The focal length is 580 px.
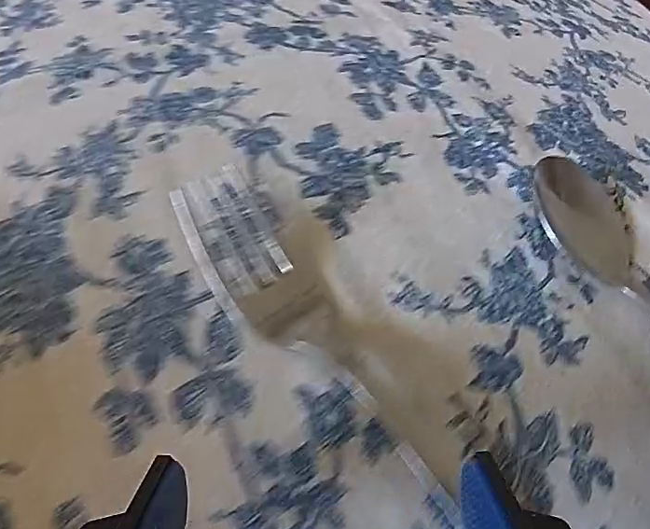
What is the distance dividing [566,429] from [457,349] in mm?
40

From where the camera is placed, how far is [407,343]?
16.2 centimetres

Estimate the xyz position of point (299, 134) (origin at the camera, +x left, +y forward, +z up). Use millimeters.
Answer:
(10, 215, 50)

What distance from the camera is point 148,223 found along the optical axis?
0.598 feet

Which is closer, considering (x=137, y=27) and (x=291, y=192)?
(x=291, y=192)

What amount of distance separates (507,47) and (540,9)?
0.073 m

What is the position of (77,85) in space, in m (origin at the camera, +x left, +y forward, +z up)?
(0.108, 0.228, 0.081)

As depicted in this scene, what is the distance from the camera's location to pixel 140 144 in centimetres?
20.7

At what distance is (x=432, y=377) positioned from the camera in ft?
0.511

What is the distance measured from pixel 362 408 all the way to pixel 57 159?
14.7 centimetres

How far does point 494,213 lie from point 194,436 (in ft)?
0.418

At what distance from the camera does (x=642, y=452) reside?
0.145 metres

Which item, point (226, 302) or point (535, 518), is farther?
point (226, 302)

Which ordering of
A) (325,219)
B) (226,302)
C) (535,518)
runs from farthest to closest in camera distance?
1. (325,219)
2. (226,302)
3. (535,518)

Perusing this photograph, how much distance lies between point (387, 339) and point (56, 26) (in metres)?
0.243

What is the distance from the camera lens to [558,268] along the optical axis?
7.30 inches

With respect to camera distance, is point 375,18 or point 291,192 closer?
point 291,192

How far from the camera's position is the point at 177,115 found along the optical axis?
0.218 metres

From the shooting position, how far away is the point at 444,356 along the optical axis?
16.0 centimetres

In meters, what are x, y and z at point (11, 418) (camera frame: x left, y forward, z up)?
(0.087, 0.137, -0.041)

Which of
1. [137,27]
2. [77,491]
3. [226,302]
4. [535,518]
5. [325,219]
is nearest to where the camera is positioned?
[535,518]

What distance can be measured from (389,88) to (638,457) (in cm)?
17.5

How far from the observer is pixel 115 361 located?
0.495 ft
